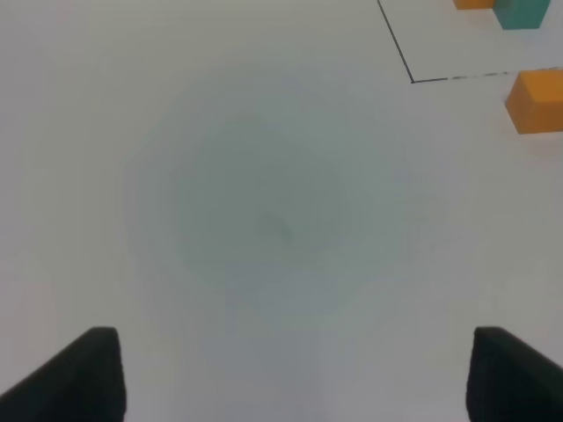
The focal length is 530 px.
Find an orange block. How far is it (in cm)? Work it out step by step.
Pixel: (534, 105)
Edges: (534, 71), (534, 133)
Size in the image = 133 - 71 = 62 px
Actual size ~ 5.4 cm
Depth = focal length * actual size / size in the image = 530 * 5.4 / 62 = 46.2 cm
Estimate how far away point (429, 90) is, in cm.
52.0
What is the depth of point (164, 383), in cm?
35.0
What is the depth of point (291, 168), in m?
0.461
